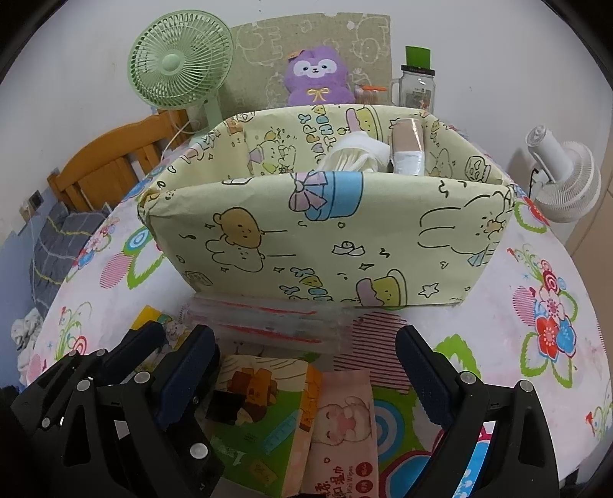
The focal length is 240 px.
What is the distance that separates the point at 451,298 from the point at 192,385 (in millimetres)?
155

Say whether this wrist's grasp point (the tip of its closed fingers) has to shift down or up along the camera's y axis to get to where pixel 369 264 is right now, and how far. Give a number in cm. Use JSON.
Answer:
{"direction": "up", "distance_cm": 3.6}

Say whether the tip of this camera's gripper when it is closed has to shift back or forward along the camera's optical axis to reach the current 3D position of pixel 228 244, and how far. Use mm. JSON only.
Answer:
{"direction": "back", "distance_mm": 19}

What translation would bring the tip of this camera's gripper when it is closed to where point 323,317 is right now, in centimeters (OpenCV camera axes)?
(1.0, -0.4, 0.9)

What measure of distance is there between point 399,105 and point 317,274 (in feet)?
1.510

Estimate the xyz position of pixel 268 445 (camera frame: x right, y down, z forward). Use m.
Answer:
(-0.016, 0.079, 0.079)

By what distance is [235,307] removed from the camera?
0.470 ft

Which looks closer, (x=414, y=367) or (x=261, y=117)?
(x=414, y=367)

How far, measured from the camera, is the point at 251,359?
0.114 metres

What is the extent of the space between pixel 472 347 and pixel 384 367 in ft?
0.214

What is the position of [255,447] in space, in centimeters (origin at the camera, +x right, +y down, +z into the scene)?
(-2.2, 8.2, 8.0)

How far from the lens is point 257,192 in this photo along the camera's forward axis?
8.7cm

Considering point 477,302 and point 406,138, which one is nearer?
point 477,302

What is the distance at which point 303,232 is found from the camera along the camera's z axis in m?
0.101

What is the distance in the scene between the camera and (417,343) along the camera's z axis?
0.302 feet

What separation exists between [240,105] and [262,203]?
0.589m

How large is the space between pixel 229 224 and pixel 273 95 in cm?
56.0

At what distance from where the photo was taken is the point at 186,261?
12.3 cm

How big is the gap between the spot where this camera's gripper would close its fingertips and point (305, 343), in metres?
0.014

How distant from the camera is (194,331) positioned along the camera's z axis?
98 mm

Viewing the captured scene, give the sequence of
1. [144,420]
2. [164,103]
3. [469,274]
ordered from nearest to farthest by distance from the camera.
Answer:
[144,420], [469,274], [164,103]

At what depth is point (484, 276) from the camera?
15.5 centimetres

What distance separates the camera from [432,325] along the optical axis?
13.8 centimetres

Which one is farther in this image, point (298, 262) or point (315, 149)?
point (315, 149)

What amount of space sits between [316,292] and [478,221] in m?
0.097

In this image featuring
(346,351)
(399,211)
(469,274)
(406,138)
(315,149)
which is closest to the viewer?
(399,211)

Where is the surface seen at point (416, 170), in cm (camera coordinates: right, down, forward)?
(9.2, -7.7, 16.9)
